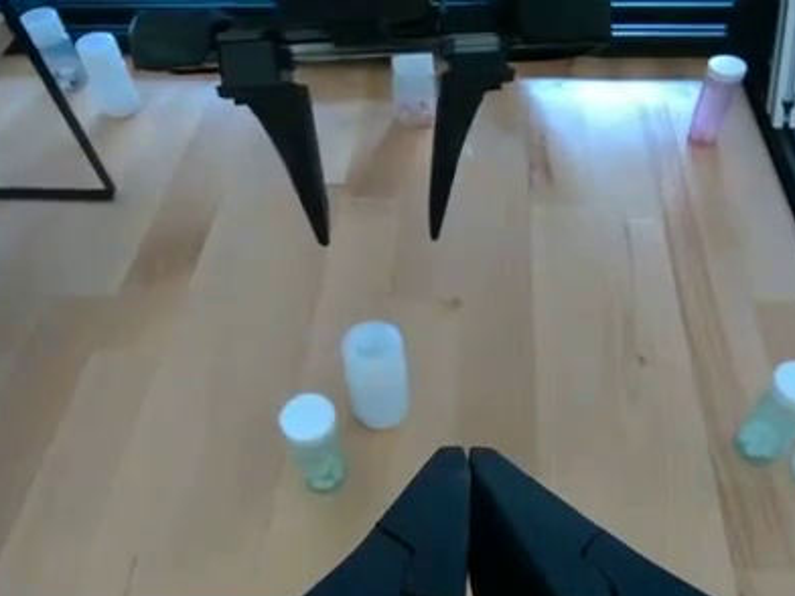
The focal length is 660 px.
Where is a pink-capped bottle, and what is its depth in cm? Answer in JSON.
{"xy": [727, 67], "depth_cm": 50.0}
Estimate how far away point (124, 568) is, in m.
0.339
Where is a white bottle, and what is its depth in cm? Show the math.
Location: (374, 341)
Opposite edges: (345, 379), (406, 371)
Size in the image = sqrt((406 - 345)^2 + (379 - 371)^2) = 62 px
Physical size ≈ 3.2 cm
Depth = focal length * physical size / size in the image = 660 * 3.2 / 62 = 34.1 cm
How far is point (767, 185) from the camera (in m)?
0.496
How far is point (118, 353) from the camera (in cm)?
42.3
